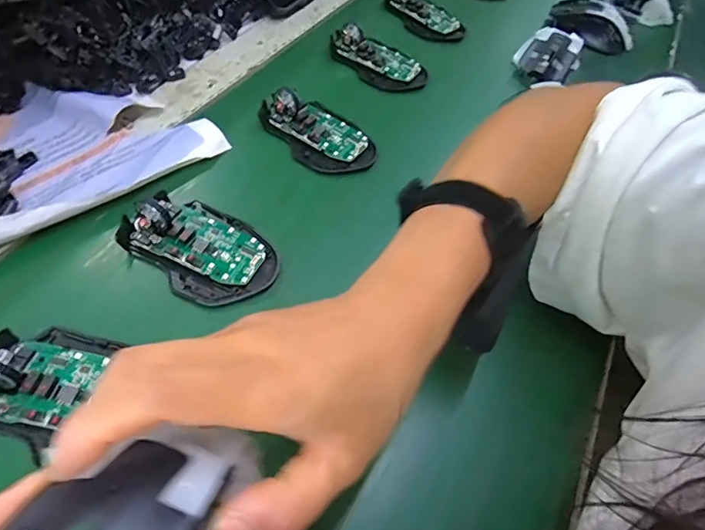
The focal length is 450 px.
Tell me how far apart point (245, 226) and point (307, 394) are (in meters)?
0.215

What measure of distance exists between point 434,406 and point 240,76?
1.198 feet

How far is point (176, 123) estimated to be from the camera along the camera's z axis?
40.8 centimetres

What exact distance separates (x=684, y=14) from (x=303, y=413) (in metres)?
0.921

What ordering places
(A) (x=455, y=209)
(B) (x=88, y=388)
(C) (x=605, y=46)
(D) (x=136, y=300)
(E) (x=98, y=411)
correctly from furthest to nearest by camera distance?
(C) (x=605, y=46)
(D) (x=136, y=300)
(B) (x=88, y=388)
(A) (x=455, y=209)
(E) (x=98, y=411)

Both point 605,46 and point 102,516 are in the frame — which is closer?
point 102,516

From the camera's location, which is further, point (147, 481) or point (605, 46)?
point (605, 46)

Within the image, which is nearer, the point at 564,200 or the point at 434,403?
the point at 564,200

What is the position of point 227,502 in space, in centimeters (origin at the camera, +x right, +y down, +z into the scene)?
(-4.3, 8.2, 15.7)

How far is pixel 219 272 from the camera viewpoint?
0.318 metres

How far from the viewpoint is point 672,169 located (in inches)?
9.15

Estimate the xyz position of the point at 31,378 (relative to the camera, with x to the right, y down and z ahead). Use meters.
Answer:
(-0.182, 0.064, 0.256)

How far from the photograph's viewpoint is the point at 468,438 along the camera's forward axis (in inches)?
12.44

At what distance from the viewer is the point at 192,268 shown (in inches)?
12.48

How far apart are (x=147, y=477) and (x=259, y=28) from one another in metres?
0.505

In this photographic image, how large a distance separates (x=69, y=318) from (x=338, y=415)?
29.0 cm

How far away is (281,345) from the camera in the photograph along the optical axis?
16.7cm

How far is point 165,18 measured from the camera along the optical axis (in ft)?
1.566

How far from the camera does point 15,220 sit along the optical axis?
11.83 inches

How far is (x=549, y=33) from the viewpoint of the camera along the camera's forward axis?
553mm

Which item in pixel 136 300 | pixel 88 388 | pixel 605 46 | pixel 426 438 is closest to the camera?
pixel 88 388

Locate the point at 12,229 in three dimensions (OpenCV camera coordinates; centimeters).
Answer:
(-22.8, -2.4, 30.0)
